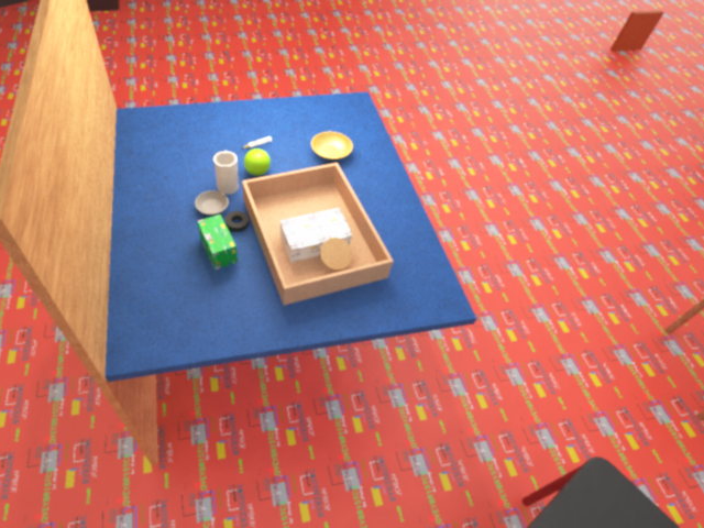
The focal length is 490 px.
Input: How far does the spot at (613,455) lie from the point of view of this shot (m)? Leave out the unit.
Output: 1.85
Input: Estimate the distance between the camera and the bowl at (211,202). [m] Leave out the unit.
Output: 1.43
Input: In three-dimensional space, how far apart are the bowl at (211,202) and the box at (312,233) (m)? Leave out the unit.
Output: 0.34
